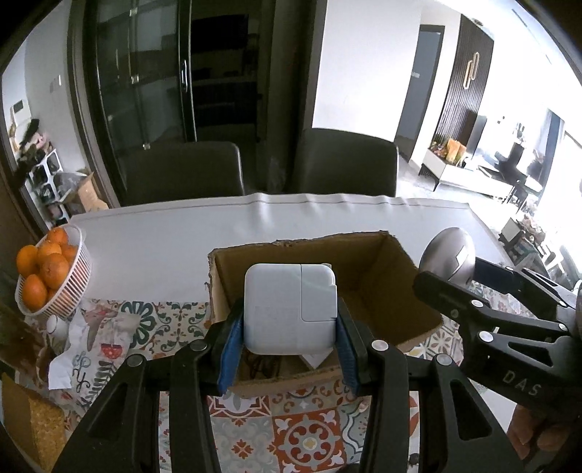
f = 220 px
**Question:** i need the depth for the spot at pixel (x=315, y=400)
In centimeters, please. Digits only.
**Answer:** 26.3

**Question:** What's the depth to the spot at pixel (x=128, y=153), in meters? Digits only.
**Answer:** 1.209

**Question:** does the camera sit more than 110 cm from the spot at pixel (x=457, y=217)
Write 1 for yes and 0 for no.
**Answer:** 0

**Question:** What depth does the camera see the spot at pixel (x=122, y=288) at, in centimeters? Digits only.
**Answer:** 34.9

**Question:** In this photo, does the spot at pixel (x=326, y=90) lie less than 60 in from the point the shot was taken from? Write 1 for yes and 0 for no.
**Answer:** 1

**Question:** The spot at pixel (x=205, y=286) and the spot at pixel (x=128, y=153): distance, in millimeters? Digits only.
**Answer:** 1510

